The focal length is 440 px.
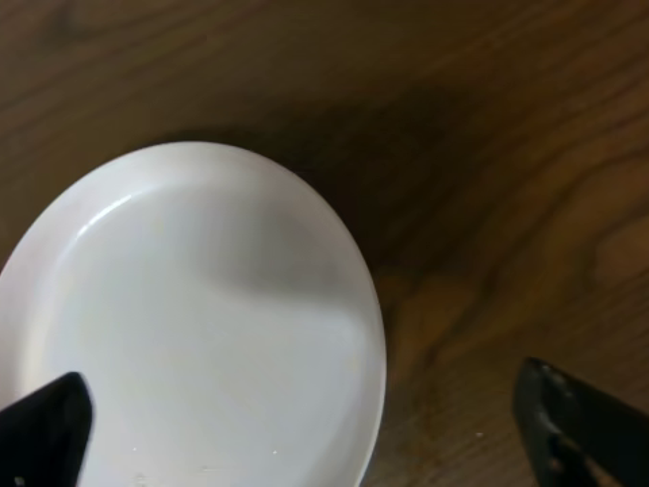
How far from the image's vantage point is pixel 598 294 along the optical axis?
0.18 metres

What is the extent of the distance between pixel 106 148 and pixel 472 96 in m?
0.19

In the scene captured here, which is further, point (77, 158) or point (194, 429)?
point (77, 158)

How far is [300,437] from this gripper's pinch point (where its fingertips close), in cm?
9.6

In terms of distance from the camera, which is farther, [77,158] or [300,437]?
[77,158]

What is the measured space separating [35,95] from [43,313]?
0.453ft

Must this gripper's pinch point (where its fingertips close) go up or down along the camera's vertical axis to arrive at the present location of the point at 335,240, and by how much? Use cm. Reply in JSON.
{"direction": "up", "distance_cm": 3.6}

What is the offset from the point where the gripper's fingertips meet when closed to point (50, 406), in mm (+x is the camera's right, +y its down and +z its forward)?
(-43, -4, -17)

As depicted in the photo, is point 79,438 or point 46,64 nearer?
point 79,438

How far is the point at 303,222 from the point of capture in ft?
0.63

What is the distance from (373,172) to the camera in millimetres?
204

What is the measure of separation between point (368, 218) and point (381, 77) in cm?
7.1

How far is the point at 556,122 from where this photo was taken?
7.71 inches

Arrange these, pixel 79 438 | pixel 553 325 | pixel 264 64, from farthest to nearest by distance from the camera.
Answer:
pixel 264 64 → pixel 553 325 → pixel 79 438

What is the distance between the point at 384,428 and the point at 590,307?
0.09 metres

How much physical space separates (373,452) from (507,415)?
54mm

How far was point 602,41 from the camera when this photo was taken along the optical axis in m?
0.20

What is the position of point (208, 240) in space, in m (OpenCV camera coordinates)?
(-0.055, -0.002, 0.203)

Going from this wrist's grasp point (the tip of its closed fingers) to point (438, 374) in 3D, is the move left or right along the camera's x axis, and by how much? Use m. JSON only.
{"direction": "right", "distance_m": 0.054}

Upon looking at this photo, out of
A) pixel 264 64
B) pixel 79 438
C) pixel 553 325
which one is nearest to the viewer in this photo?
pixel 79 438

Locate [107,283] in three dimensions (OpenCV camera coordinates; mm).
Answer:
(-107, 20, 207)

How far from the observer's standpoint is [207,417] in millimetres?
188

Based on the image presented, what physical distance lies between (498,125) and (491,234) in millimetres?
50

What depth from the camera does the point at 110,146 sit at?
23.3 cm

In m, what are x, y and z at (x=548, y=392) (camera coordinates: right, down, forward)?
(0.042, 0.028, 0.087)

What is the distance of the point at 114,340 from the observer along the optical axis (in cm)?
20.2

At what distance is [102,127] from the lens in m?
0.24
